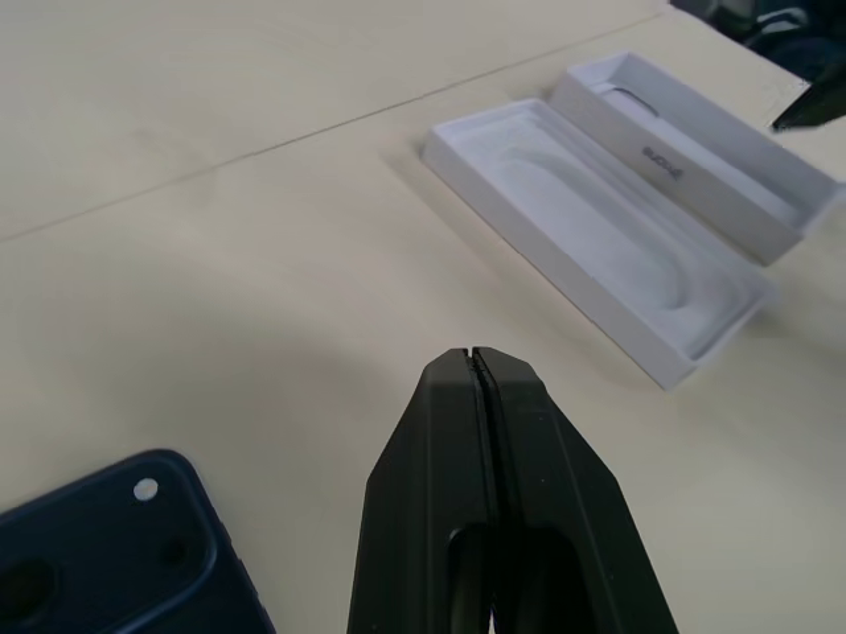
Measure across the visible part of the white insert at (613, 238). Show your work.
Physical span ≈ 18.3 cm
Edges: (480, 113), (723, 342)
Span in the image = sqrt((723 - 480)^2 + (342 - 113)^2) = 334 px
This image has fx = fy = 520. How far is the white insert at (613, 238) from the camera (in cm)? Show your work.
Depth = focal length * physical span / span in the image = 520 * 18.3 / 334 = 28.5 cm
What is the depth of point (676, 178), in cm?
32.2
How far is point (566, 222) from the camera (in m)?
0.279
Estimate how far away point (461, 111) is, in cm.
32.0
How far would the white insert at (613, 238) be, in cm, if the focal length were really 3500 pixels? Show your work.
Depth = focal length * physical span / span in the image = 3500 * 18.3 / 334 = 191.8 cm
